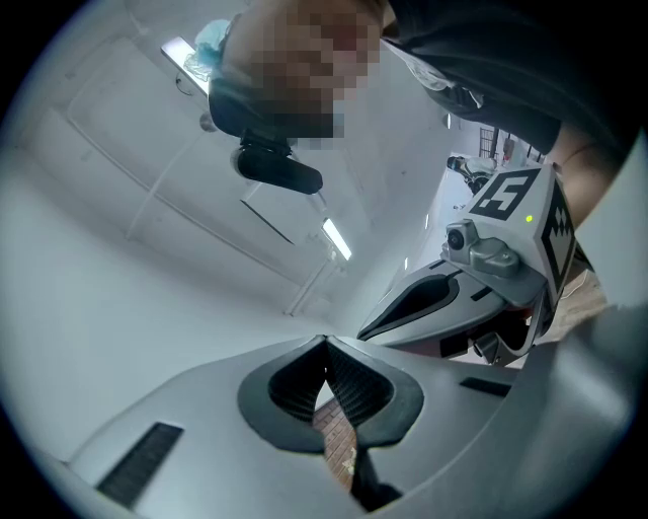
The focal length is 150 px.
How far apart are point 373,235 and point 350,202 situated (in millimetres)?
1420

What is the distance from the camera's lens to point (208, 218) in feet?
4.668

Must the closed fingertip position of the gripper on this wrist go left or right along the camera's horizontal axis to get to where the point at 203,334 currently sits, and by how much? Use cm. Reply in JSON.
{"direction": "left", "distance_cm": 82.7}

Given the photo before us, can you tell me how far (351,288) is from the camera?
396.9 centimetres

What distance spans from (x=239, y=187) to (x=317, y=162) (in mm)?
1172

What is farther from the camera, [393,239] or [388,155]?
[393,239]

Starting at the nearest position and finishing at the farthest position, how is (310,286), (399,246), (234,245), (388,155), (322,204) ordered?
(234,245) → (322,204) → (310,286) → (388,155) → (399,246)

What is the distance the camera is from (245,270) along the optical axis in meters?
1.906

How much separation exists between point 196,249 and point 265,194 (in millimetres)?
964

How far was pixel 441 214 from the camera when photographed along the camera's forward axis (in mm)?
5093

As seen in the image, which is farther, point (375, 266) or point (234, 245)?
point (375, 266)

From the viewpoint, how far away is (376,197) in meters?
3.471

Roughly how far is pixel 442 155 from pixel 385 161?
8.742 ft

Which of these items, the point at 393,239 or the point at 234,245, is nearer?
the point at 234,245

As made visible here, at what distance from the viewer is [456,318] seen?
0.071 m

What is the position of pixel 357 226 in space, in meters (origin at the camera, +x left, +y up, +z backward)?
(-0.782, 0.797, -3.426)

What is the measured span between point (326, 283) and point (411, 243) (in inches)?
107.21

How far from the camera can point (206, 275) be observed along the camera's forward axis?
1540 millimetres

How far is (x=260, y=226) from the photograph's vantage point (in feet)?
6.281

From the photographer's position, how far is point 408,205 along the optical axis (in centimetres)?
403.9

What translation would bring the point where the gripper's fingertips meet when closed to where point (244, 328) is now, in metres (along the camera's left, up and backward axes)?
(0.737, -0.570, -1.137)

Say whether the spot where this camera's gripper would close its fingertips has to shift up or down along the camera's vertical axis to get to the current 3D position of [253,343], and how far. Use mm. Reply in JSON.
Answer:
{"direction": "down", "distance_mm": 651}

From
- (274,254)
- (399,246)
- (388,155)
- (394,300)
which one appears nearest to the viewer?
(394,300)

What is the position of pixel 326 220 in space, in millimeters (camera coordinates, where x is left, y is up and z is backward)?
(-39, 604, -2222)

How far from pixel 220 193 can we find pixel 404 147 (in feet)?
13.929

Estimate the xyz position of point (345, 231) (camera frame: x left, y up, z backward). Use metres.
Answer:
(-0.464, 0.627, -3.191)

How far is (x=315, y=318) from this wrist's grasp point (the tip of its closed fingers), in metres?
3.457
